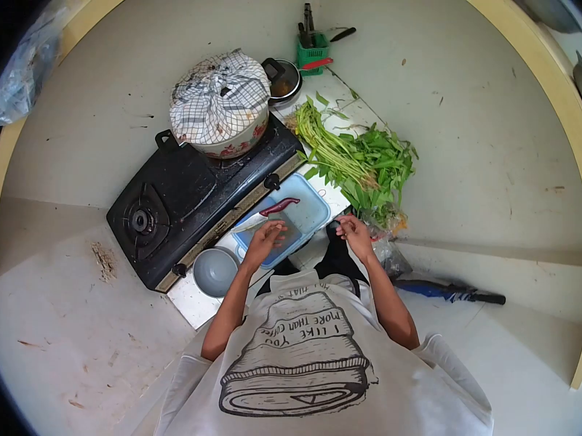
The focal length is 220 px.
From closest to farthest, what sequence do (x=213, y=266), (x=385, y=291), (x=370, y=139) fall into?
(x=385, y=291), (x=370, y=139), (x=213, y=266)

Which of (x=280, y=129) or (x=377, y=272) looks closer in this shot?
(x=377, y=272)

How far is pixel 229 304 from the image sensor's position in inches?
17.86

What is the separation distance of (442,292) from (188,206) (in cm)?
120.2

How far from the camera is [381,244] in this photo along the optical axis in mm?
1523

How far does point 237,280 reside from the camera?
1.625 ft

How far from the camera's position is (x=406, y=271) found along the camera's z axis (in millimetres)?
1456

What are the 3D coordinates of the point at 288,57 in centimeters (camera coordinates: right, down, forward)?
(-2.7, -63.3, 71.8)

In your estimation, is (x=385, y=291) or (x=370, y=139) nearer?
(x=385, y=291)

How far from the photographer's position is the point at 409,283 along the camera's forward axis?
126.9 cm

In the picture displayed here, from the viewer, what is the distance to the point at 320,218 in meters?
0.750

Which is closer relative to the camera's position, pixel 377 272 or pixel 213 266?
pixel 377 272

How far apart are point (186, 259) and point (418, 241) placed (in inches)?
46.44

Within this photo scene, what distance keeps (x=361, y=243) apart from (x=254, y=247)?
27.3 centimetres

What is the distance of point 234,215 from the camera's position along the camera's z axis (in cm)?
68.1

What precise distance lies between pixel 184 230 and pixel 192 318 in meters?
0.374

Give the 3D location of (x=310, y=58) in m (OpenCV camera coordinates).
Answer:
(0.058, -0.594, 0.675)

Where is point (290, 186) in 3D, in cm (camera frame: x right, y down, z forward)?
(-0.2, -10.5, 75.5)

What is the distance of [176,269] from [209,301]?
0.592ft

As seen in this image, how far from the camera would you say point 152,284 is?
65.2cm

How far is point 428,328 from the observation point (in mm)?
920

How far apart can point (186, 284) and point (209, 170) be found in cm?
43.4

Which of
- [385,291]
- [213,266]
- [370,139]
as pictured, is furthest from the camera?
[213,266]
